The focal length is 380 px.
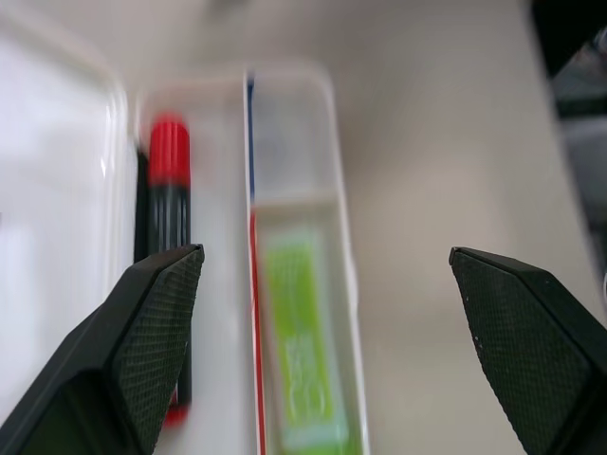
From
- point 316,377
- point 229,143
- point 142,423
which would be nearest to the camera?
point 142,423

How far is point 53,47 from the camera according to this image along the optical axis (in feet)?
0.476

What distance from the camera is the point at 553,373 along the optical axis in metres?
0.063

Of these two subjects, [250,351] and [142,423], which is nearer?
[142,423]

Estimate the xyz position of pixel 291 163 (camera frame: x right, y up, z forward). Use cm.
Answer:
(-0.5, 3.1, 17.4)

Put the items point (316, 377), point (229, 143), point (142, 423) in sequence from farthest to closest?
point (229, 143) > point (316, 377) > point (142, 423)

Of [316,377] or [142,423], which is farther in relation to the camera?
[316,377]

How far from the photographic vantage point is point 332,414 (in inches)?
5.49

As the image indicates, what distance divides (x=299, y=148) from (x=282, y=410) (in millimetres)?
112

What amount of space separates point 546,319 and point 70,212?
15.3 cm

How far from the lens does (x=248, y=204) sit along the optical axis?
0.560 feet

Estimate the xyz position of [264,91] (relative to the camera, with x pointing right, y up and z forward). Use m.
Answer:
(-0.019, 0.068, 0.184)

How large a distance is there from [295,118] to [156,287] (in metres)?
0.127

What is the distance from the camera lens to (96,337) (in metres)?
0.060

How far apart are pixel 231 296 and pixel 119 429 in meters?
0.103

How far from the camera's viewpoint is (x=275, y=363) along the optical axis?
147 mm

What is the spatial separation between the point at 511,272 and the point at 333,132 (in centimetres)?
11.6

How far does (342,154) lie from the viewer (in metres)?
0.173

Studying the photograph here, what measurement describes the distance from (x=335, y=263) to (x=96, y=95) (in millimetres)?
124

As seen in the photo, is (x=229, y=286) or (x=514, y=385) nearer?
(x=514, y=385)

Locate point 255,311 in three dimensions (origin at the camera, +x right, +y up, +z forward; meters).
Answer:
(-0.020, -0.034, 0.153)

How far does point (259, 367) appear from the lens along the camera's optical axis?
15.0 centimetres

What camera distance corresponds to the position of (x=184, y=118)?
0.187m
